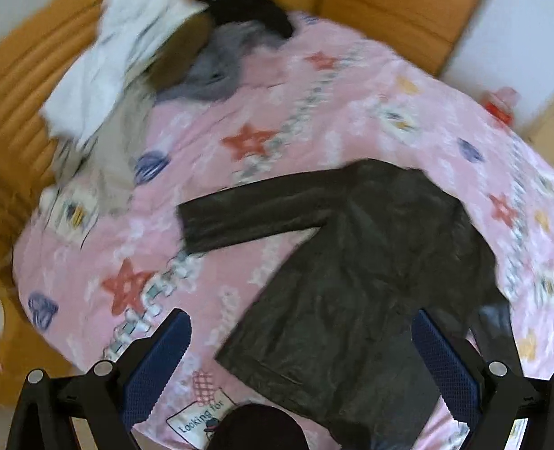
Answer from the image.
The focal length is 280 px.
What's the depth to the jacket seen at (354, 285)? 638 mm
Measure the jacket seen at (354, 285) to the spot at pixel (269, 174), straight line. 371 mm
Which is nearer to us in this shot, the spot at pixel (261, 16) or the spot at pixel (506, 234)? the spot at pixel (506, 234)
Please report the distance between the lens and the spot at pixel (269, 174). 752 mm
